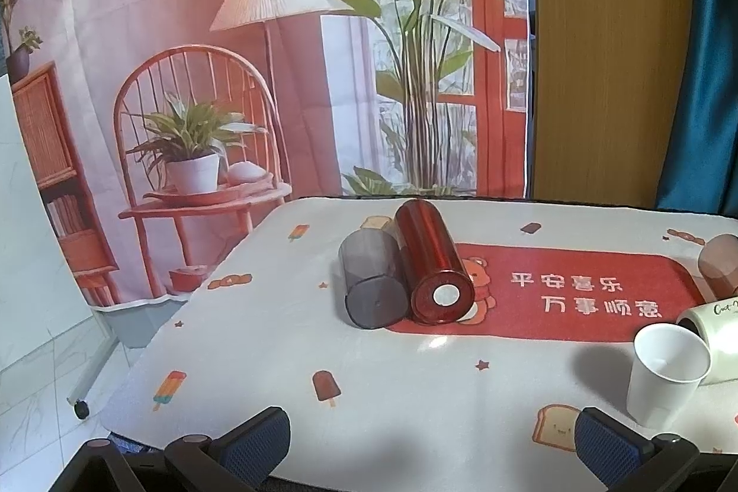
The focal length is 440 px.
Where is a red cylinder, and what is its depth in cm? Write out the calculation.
Location: (439, 283)
Edge pixels: (404, 266), (458, 256)
Apparent size = sqrt((458 - 404)^2 + (266 - 256)^2) = 55 px
True size: about 5.5 cm
Depth = focal length * true size / apparent size = 440 * 5.5 / 55 = 44.0 cm
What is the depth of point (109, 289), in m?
0.97
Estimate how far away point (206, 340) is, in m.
0.43
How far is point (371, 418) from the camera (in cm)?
34.8
